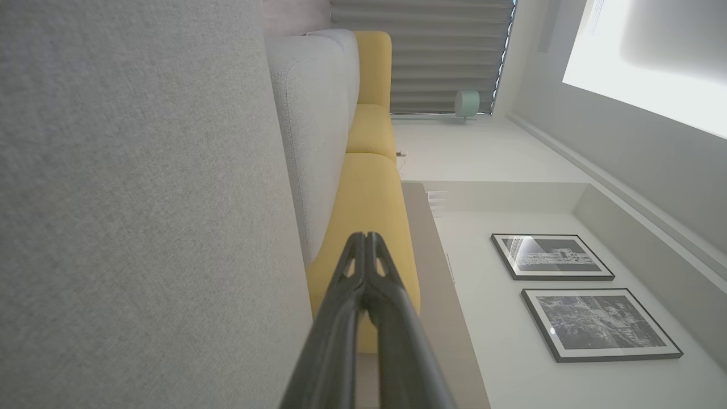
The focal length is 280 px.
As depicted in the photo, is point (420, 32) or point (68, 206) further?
point (420, 32)

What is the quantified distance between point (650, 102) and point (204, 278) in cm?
281.5

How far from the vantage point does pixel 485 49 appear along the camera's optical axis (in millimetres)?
3266

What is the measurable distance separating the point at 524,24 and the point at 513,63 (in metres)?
0.402

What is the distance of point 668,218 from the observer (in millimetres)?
1612

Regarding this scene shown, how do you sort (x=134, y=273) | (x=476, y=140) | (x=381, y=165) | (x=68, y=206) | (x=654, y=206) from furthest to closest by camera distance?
(x=476, y=140) > (x=654, y=206) > (x=381, y=165) > (x=134, y=273) > (x=68, y=206)

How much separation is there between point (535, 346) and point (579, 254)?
87.7 cm

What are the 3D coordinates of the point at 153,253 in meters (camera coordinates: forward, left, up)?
(0.159, 0.123, -0.022)

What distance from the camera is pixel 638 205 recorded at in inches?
69.94

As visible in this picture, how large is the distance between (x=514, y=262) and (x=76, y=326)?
1.993 meters

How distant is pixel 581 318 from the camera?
55.25 inches

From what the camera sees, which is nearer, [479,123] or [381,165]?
[381,165]

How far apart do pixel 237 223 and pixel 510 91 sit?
13.443 ft

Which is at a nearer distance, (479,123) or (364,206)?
(364,206)

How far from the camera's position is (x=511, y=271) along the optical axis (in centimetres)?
170.6

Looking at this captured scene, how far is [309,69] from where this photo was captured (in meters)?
0.678

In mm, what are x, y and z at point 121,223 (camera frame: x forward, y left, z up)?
(139, 124, -4)

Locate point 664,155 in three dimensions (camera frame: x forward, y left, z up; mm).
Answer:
(1706, -1965, 395)

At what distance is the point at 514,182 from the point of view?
7.001ft

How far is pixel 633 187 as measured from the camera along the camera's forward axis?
1958mm

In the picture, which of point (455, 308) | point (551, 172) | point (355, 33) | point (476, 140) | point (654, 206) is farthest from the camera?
point (476, 140)

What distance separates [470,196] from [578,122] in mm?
1364

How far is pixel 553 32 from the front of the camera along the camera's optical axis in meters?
2.818
